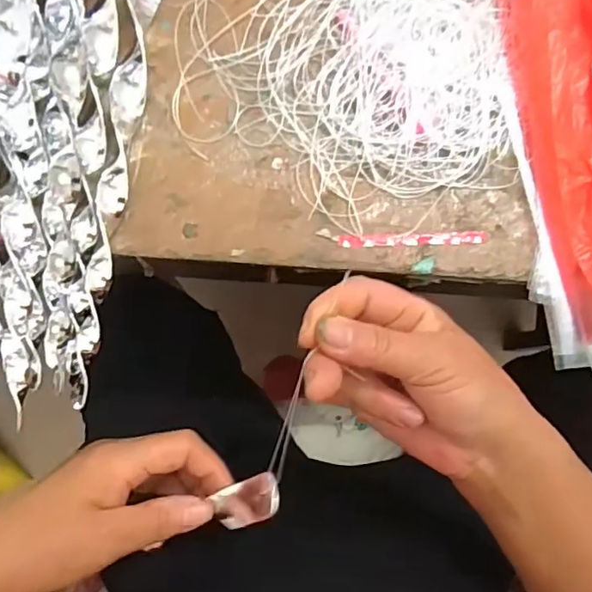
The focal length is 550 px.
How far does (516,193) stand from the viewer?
12.81 inches

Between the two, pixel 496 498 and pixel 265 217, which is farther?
pixel 265 217

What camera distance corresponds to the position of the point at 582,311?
312mm

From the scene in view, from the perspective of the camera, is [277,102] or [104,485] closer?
[104,485]

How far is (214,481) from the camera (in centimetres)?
29.1

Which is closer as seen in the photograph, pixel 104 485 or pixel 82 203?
pixel 104 485

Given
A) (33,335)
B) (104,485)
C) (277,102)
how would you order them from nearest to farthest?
(104,485), (33,335), (277,102)

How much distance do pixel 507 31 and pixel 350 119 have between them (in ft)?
0.361

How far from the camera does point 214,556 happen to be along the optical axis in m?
0.410

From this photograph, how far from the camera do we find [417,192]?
324 millimetres

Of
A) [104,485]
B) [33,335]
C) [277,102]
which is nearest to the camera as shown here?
[104,485]

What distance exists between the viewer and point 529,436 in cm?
26.0

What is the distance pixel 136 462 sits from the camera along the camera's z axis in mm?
270

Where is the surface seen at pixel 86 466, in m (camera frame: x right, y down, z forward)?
(-0.100, 0.083, 0.257)

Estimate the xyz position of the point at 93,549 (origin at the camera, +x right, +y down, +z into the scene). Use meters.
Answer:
(-0.096, 0.121, 0.248)

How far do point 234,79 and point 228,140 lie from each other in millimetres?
36

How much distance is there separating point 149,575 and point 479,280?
31.6 centimetres

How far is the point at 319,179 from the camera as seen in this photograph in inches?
12.66

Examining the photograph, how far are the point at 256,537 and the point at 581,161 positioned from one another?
34.9cm

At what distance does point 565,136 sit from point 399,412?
183 millimetres

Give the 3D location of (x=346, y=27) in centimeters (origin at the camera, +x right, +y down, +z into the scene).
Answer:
(2.9, -14.9, 33.1)

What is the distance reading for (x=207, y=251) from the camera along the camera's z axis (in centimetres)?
31.4

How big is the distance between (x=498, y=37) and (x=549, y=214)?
4.18 inches
